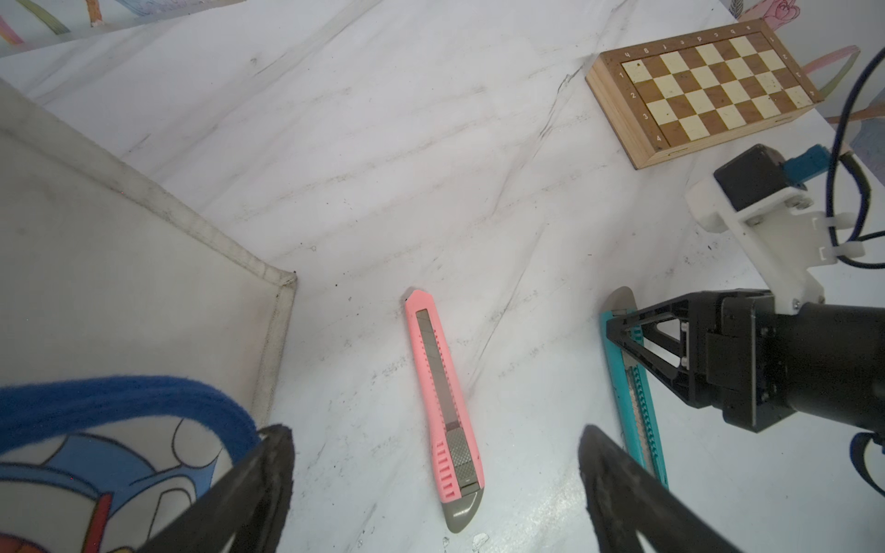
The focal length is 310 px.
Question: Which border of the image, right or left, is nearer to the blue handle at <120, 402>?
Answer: left

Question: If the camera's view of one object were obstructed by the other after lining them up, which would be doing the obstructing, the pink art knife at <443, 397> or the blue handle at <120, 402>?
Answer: the blue handle

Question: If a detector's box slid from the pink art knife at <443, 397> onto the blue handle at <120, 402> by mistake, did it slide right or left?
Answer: left

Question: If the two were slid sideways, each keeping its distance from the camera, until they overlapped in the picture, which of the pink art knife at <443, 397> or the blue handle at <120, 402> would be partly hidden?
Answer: the pink art knife

